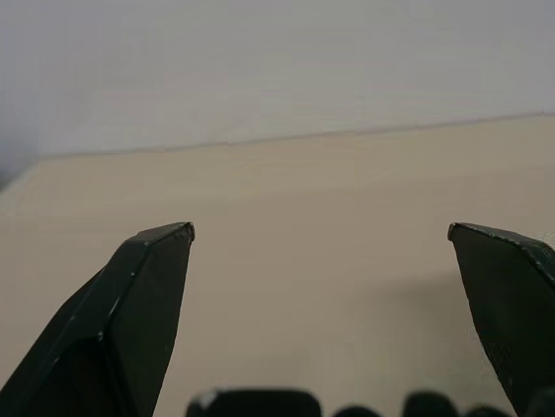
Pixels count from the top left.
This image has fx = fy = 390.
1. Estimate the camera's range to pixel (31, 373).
Approximately 5.6 cm.
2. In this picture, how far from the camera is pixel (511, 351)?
Approximately 7.4 cm.
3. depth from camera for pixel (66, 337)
Approximately 5.9 cm.
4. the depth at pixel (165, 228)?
Approximately 9.4 cm.
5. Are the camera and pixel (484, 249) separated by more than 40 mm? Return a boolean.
True
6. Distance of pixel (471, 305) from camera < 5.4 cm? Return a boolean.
False
